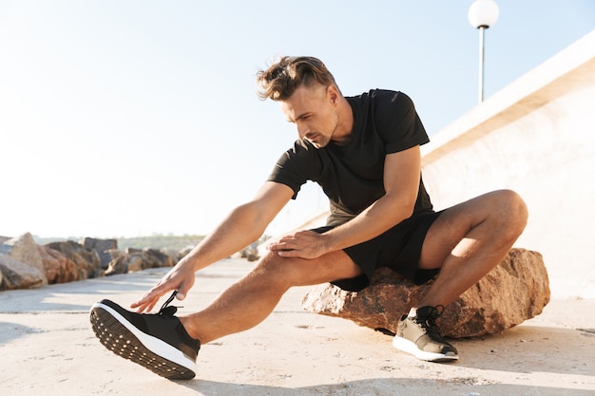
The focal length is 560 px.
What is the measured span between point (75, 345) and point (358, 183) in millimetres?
1505

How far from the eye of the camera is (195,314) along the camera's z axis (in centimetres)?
203

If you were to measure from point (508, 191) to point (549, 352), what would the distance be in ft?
2.34

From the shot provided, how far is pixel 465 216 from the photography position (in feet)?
8.16

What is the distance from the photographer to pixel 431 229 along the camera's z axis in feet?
8.31

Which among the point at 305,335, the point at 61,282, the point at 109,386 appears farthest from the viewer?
the point at 61,282

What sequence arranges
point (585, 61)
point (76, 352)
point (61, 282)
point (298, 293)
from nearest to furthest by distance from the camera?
point (76, 352), point (585, 61), point (298, 293), point (61, 282)

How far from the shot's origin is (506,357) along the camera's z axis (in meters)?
2.30

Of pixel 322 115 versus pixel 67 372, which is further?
pixel 322 115

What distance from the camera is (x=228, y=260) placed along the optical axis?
22.8 metres

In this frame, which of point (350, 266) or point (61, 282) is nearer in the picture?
point (350, 266)

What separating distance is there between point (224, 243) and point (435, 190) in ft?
19.9

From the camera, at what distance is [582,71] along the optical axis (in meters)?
4.79

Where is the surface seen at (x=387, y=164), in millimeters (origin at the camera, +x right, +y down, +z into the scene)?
(392, -145, 2432)

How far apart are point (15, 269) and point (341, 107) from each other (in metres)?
4.90

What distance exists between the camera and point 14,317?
3.48 metres

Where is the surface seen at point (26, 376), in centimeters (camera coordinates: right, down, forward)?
(-94, 62, 194)

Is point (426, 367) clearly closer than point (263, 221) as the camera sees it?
Yes

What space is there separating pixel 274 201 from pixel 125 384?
3.39 ft

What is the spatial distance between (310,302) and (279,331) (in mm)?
231

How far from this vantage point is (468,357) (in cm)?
231

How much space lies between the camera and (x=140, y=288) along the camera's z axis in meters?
6.97

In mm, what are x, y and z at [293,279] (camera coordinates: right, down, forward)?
(-18, 335, 2281)
